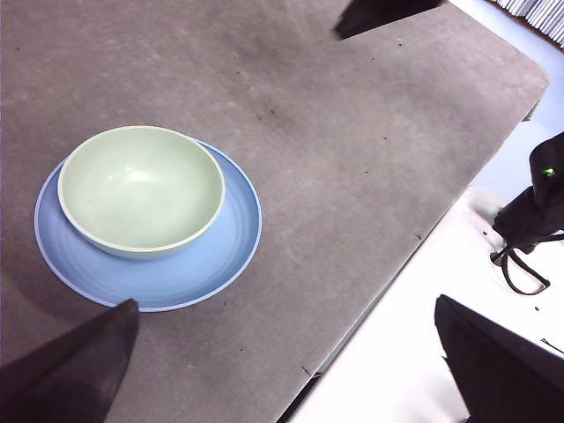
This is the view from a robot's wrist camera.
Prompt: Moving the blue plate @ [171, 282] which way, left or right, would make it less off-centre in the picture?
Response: right

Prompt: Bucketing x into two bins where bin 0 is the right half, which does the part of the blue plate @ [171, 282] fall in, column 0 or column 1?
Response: column 1

